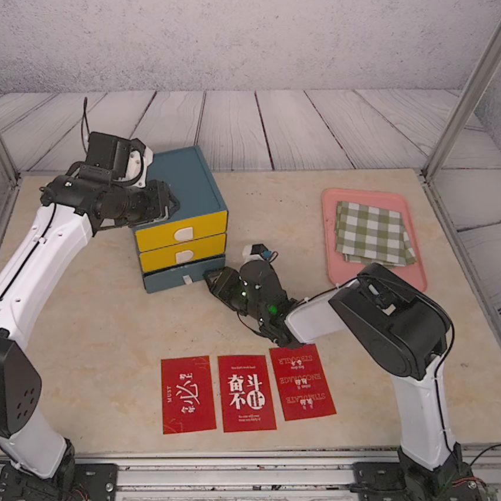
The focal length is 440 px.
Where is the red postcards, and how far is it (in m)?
(302, 387), 0.856 m
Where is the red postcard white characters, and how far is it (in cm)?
(245, 394), 84.8 cm
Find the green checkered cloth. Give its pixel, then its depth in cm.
(365, 235), 108.1 cm
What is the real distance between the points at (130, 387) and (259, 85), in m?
0.733
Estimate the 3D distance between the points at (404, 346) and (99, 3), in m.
0.840
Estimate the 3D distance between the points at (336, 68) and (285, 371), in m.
0.683
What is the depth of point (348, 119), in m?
1.154
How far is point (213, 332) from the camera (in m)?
0.935
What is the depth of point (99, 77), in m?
1.050
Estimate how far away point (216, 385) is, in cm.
85.9
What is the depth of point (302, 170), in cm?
126.6
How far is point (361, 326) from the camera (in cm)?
55.2
